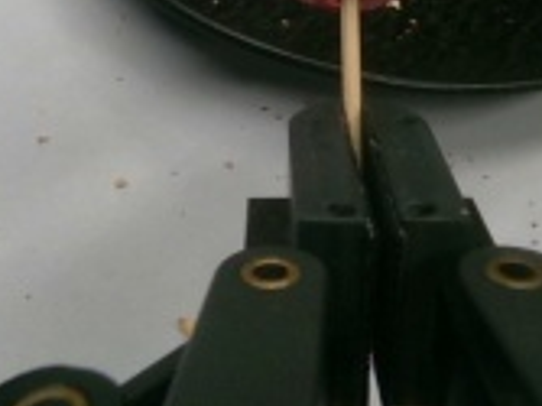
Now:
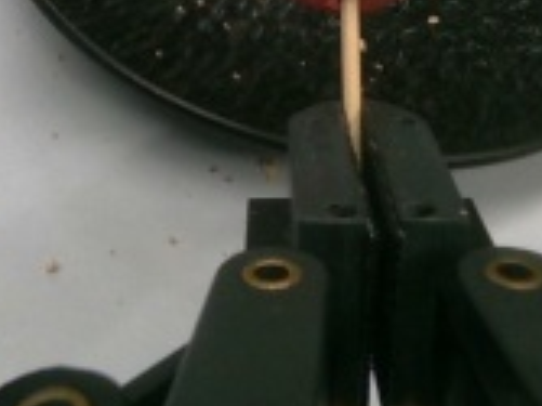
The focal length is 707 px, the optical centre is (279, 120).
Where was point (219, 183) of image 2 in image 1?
[270, 119]
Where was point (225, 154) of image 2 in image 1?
[274, 96]
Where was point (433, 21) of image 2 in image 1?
out of view
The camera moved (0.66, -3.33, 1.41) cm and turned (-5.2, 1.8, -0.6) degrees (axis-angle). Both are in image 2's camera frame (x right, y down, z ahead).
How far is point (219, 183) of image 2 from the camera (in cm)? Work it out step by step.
Match in image 1: (270, 119)
Lens distortion: small
Corrected for the turn = (270, 119) rotated by (5.2, -1.8, 0.6) degrees = (248, 54)
Parallax in y = 54 - 183 = -129 px
Pixels from centre = 54 - 120 = -66 px
Depth = (focal length · move down - pixels from centre · move ahead) / parallax = (707 · (-3.33) - (-66) · 1.41) / (-129) = (-2354.31 - (-93.06)) / (-129) = -2261.25 / (-129) = 17.5 cm
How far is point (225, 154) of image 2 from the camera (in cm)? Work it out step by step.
Match in image 1: (274, 96)
Lens distortion: small
Corrected for the turn = (274, 96) rotated by (5.2, -1.8, 0.6) degrees = (252, 31)
Parallax in y = 31 - 154 = -123 px
Pixels from centre = 31 - 120 = -89 px
Depth = (focal length · move down - pixels from centre · move ahead) / parallax = (707 · (-3.33) - (-89) · 1.41) / (-123) = (-2354.31 - (-125.49)) / (-123) = -2228.82 / (-123) = 18.1 cm
